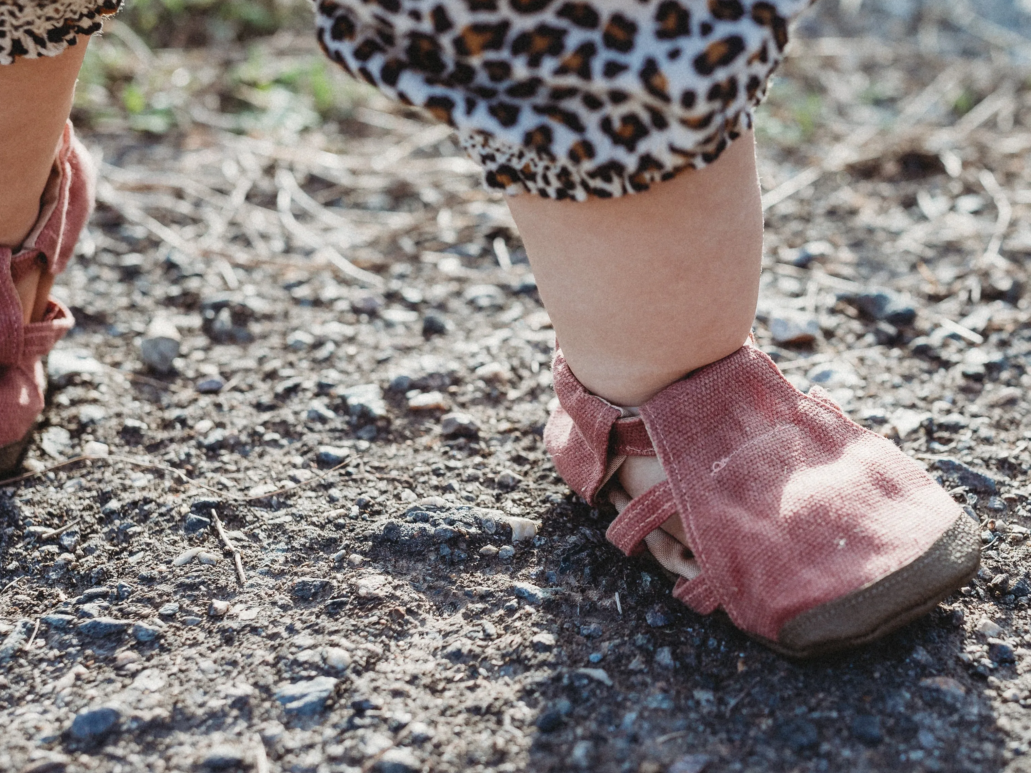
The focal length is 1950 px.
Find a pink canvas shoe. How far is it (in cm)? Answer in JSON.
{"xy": [768, 505], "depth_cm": 51.1}
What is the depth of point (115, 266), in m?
0.737
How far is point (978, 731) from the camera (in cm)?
48.5
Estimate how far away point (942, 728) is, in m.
0.486
